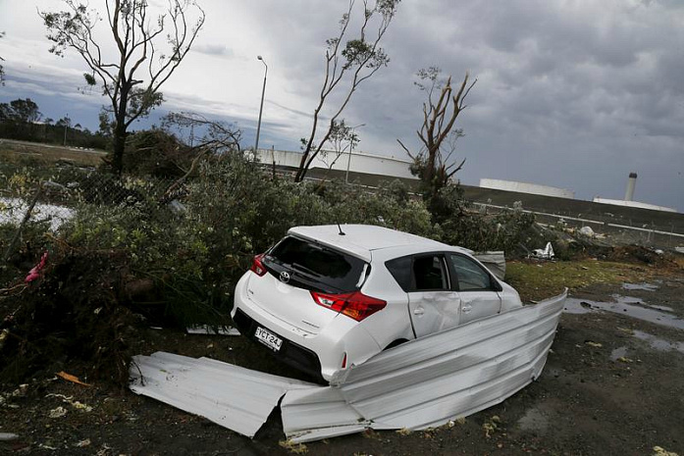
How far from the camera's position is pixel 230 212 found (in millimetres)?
6648

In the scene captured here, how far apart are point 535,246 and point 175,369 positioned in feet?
47.4

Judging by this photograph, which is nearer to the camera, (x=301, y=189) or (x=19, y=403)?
(x=19, y=403)

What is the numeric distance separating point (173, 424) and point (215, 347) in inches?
62.9

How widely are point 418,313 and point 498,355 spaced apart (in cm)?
105

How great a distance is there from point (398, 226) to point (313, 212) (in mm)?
2963

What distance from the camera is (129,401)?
4000 mm

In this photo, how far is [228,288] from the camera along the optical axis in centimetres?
606

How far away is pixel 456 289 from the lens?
5.13 meters

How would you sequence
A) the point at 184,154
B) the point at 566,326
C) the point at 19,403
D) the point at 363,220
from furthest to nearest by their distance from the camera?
the point at 184,154 > the point at 363,220 > the point at 566,326 > the point at 19,403

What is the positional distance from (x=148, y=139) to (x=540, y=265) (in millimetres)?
12994

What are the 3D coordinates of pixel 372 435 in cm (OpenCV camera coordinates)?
(24, 164, 391)

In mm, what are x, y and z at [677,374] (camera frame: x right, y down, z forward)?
(4172, 1818, 6156)

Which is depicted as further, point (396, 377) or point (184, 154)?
point (184, 154)

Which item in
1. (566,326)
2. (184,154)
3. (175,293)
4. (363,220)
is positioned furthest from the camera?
(184,154)

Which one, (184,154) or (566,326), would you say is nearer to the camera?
(566,326)

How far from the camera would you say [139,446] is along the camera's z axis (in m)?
3.42

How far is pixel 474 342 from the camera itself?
4840mm

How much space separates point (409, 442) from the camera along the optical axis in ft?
12.7

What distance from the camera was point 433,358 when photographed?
14.7 ft

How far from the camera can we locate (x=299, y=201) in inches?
313

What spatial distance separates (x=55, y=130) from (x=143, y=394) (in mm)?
55196

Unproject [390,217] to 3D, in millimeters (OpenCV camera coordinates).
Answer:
(1011, -227, 10414)
